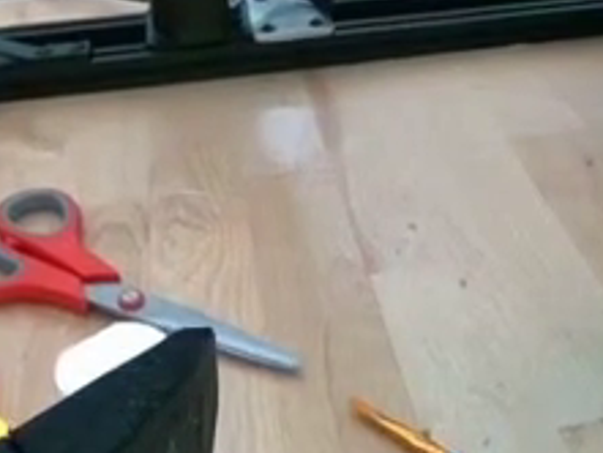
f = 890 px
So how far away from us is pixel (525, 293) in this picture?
14 inches

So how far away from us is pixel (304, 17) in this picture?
22 inches

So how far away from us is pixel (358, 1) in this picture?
23 inches

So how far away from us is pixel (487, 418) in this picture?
12 inches

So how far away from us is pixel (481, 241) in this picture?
15 inches

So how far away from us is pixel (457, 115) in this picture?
19 inches

